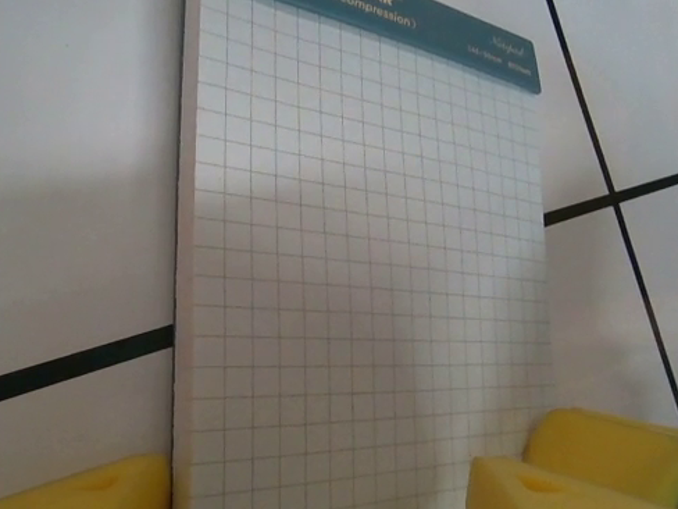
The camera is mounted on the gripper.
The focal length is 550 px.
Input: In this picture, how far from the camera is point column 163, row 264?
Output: I'd say 4.0 in.
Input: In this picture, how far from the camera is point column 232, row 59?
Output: I'd say 4.0 in.
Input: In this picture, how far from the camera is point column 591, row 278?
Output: I'd say 6.6 in.
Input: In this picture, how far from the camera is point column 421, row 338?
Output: I'd say 4.5 in.
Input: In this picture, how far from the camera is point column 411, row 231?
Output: I'd say 4.6 in.
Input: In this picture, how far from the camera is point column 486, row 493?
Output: I'd say 3.3 in.
